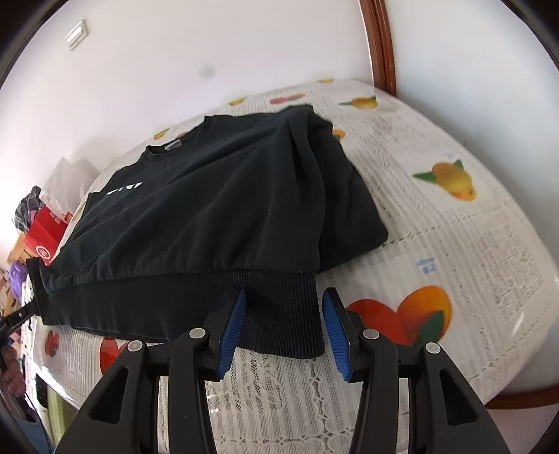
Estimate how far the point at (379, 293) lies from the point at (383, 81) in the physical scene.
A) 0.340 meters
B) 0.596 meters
B) 0.596 meters
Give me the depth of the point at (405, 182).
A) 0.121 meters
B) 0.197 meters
B) 0.197 meters
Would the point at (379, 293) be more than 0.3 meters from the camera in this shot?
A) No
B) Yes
A) No
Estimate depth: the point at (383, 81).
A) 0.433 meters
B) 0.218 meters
A) 0.433 meters
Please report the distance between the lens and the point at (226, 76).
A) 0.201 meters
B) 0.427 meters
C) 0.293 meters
B) 0.427 meters
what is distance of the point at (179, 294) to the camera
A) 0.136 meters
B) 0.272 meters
A) 0.136 meters
